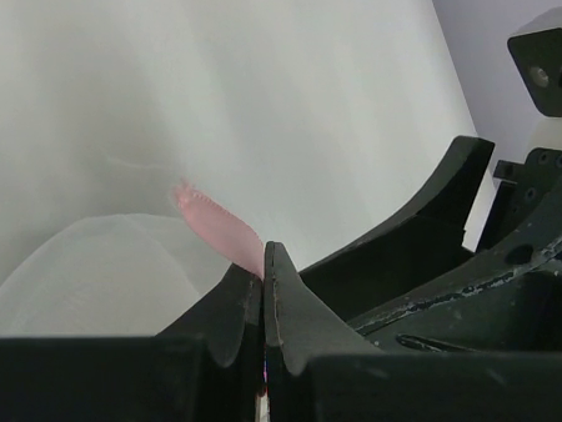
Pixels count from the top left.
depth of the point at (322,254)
roughly 42 cm
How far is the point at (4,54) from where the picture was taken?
roughly 27 cm
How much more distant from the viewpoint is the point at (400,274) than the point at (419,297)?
roughly 6 cm
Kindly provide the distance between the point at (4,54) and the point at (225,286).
roughly 24 cm
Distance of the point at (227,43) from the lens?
roughly 39 cm
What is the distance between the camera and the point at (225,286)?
roughly 11 cm
